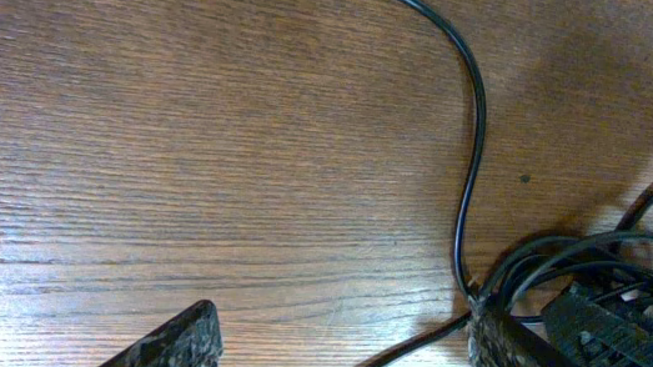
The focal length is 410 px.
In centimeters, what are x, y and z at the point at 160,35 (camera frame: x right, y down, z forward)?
(-5.1, -4.6, 13.0)

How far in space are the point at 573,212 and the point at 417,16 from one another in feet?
0.361

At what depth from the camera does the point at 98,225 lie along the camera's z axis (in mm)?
145

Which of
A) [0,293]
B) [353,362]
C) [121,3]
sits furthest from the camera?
[353,362]

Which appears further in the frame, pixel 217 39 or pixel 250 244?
pixel 250 244

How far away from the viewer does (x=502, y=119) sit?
0.153m

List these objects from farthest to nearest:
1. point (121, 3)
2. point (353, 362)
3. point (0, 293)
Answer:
point (353, 362)
point (0, 293)
point (121, 3)

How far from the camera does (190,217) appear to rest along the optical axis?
148mm

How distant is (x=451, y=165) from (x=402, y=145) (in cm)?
2.2

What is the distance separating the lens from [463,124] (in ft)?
0.497

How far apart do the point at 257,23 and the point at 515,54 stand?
9.4 cm

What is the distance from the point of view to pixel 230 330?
164mm

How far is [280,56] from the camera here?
13.6cm

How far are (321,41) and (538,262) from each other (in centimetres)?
13.1

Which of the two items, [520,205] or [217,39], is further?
[520,205]

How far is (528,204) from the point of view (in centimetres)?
16.6

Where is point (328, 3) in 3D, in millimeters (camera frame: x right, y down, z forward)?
(1, -59, 133)

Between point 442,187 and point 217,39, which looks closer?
point 217,39

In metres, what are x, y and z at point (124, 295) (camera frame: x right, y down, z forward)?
(-0.074, 0.041, 0.153)

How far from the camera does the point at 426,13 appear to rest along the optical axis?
135mm

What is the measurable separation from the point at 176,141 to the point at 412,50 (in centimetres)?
8.7

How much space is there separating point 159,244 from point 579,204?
173mm

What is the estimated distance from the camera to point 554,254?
0.171 m
